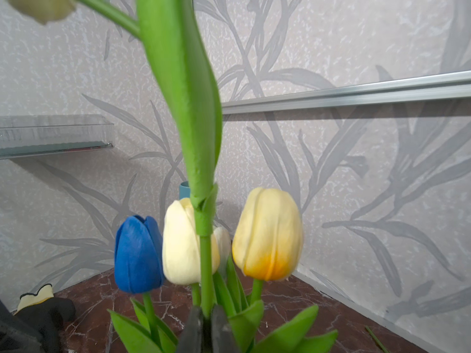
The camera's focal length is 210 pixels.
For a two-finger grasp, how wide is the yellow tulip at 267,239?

~3.2 centimetres.

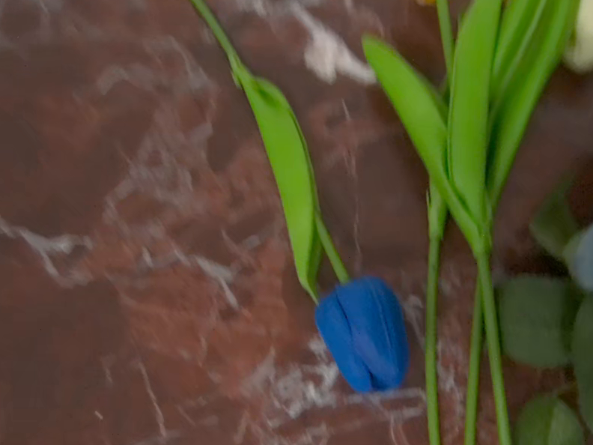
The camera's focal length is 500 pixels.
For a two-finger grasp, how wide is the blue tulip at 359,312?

~3.1 centimetres.

